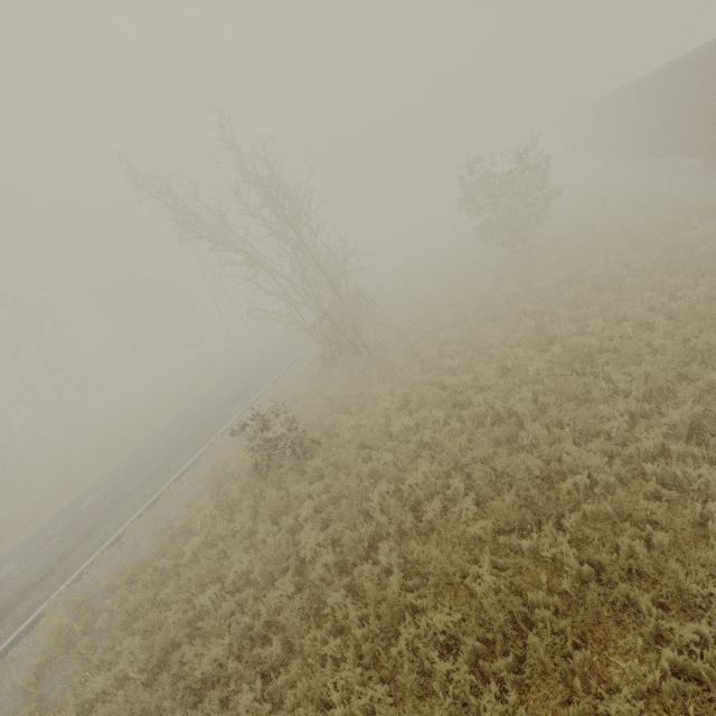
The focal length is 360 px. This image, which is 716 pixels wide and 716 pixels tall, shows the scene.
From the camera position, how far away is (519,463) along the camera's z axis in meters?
6.60

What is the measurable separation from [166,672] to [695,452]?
9516 mm

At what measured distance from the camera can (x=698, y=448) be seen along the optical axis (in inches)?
235

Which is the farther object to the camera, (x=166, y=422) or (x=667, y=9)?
(x=667, y=9)

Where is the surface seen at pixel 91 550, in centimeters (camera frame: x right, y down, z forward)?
(-846, 612, 1135)

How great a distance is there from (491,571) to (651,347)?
6918 millimetres

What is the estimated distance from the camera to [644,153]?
1995 cm

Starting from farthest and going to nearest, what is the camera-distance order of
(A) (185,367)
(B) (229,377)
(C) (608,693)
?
(A) (185,367)
(B) (229,377)
(C) (608,693)

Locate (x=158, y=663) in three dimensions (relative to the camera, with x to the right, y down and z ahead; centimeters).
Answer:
(-365, 560, 655)

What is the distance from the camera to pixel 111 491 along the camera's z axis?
1487cm

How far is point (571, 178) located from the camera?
110ft

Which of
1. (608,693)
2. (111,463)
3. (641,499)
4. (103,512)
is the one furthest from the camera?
(111,463)

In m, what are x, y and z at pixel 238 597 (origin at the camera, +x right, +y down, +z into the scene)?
(-2.39, 4.81, 7.18)

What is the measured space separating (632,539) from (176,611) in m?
8.32

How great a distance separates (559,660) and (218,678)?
5.50 m

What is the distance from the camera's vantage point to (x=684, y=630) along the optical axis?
3.90 meters

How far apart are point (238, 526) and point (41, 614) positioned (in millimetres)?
6110

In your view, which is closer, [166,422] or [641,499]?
[641,499]

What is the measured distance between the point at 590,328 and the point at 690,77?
39.9 feet

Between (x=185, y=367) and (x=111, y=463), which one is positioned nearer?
(x=111, y=463)

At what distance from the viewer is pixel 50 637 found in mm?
7973

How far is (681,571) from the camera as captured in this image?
4.29m
